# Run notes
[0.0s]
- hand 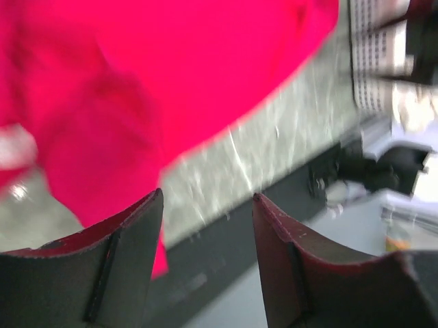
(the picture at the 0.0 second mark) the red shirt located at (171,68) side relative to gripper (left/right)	left
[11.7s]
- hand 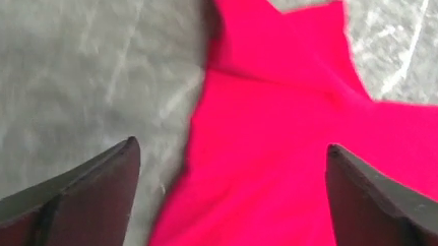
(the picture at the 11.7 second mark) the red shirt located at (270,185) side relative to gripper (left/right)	right
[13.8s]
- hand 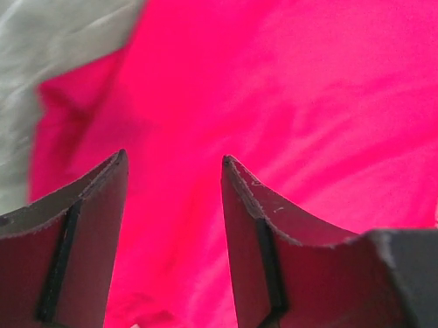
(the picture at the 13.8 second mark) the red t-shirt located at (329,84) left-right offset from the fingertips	right 13.4 cm
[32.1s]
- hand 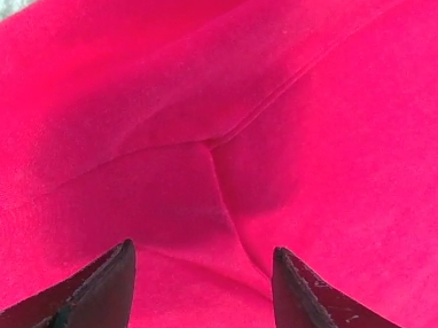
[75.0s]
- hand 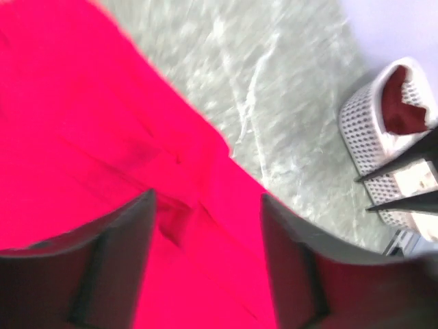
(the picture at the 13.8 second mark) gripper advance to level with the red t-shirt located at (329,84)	14.6 cm
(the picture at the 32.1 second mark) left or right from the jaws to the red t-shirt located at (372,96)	right
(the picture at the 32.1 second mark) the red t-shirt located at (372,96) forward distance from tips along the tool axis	5.5 cm
